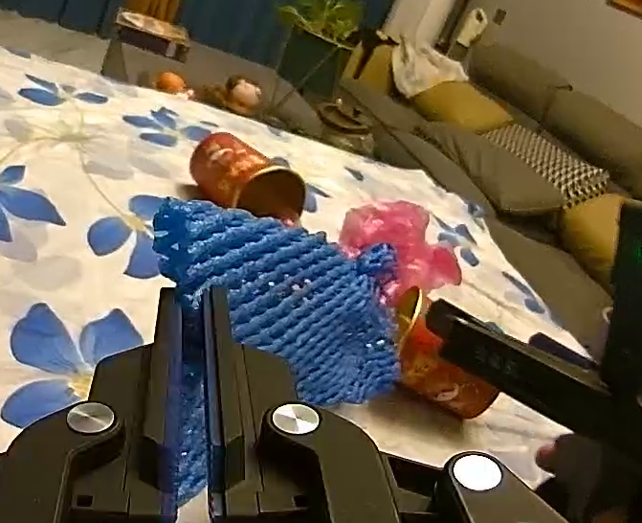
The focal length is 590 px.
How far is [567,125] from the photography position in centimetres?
241.2

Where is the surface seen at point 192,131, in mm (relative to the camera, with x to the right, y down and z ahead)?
(-131, -133, 580)

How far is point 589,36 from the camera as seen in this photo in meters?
2.560

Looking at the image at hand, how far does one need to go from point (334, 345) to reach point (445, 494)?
0.102 meters

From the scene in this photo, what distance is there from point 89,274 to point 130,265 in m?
0.031

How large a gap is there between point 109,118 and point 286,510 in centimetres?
50.5

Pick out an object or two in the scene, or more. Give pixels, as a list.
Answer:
- blue foam net [277, 310]

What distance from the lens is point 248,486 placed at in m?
0.075

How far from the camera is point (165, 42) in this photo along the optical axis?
1.649 m

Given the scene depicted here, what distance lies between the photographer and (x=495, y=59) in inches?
114.44

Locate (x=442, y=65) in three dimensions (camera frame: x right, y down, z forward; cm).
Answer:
(64.2, -95.2, 279.4)

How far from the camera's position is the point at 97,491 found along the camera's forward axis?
0.069 meters

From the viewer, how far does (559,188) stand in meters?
2.078

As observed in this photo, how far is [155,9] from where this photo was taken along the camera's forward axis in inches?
114.91

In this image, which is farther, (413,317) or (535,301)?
(535,301)

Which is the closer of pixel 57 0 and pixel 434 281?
pixel 434 281

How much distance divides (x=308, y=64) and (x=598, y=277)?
1219mm
